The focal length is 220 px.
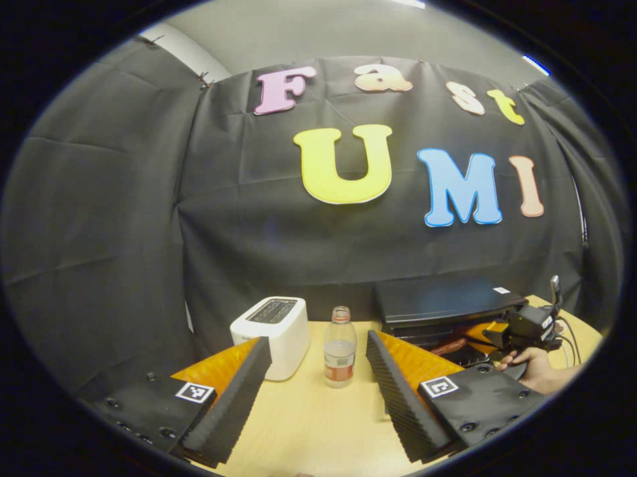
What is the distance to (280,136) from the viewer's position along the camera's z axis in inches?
28.36

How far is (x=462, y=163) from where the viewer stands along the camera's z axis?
639 millimetres

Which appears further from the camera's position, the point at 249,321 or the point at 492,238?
the point at 492,238

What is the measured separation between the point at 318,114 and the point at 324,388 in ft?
3.320

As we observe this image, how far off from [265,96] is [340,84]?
0.348m

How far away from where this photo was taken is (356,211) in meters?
0.694

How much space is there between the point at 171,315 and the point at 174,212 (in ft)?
1.436

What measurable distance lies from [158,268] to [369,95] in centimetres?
112.2

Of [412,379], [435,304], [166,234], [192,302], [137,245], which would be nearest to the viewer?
[412,379]

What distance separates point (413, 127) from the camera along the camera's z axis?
0.670 metres

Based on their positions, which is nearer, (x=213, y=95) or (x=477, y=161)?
(x=477, y=161)

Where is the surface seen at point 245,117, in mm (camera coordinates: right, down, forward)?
(-310, -599, 738)

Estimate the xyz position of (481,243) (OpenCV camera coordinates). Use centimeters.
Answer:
(62.4, 1.7, 63.6)

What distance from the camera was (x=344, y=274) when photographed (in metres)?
0.703

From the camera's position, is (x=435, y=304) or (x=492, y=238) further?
(x=492, y=238)

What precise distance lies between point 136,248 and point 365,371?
2.581ft

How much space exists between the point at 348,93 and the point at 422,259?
81.7 cm

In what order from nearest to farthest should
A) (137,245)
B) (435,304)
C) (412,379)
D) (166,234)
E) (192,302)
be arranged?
(412,379)
(435,304)
(137,245)
(166,234)
(192,302)

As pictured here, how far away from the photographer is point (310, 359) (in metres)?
0.499

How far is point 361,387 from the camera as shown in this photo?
0.365 m

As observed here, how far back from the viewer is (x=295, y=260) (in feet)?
2.328

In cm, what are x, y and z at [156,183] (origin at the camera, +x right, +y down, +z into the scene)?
(-58.3, -23.2, 58.1)

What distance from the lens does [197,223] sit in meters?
0.717
